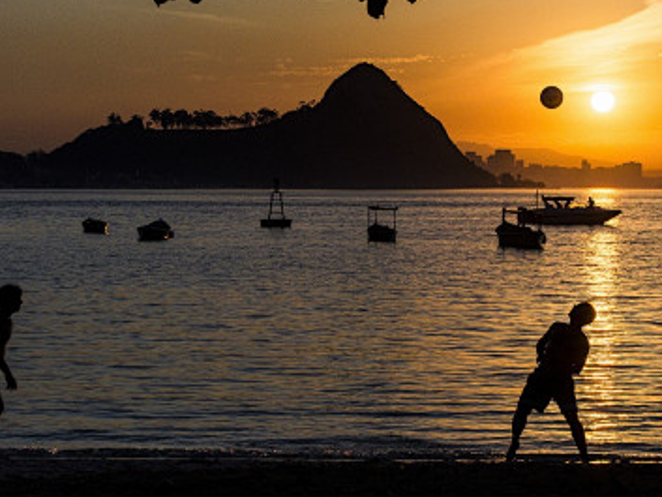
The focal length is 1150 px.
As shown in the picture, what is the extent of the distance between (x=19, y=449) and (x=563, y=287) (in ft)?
162

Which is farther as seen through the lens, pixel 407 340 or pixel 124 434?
pixel 407 340

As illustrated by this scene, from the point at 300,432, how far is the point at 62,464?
7.86m

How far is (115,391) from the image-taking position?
2640 cm

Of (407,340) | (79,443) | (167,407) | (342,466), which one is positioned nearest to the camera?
(342,466)

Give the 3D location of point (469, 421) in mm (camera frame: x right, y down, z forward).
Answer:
(2654, 3298, 21996)

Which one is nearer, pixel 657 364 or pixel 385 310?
pixel 657 364

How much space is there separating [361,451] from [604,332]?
75.1ft

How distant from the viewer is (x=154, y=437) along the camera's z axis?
2063 centimetres

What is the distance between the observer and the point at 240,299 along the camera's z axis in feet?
178

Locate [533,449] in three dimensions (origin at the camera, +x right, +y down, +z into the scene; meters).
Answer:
(3.20, 3.17, 18.14)

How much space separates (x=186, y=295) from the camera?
56.5 meters

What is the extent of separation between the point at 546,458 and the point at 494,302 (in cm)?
3677

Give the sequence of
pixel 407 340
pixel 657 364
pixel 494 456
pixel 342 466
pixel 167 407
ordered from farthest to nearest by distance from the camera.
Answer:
pixel 407 340, pixel 657 364, pixel 167 407, pixel 494 456, pixel 342 466

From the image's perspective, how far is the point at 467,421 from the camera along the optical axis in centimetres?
2204

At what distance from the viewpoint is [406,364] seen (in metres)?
31.5

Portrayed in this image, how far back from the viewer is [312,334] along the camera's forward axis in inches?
1560

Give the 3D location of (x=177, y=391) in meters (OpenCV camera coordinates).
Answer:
(-3.51, 3.26, 26.54)

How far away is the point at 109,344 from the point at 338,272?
39.5 m

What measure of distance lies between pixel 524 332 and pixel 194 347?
38.1ft

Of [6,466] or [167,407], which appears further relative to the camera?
[167,407]

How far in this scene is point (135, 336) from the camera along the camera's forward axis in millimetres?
38526

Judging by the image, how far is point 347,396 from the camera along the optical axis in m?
25.9
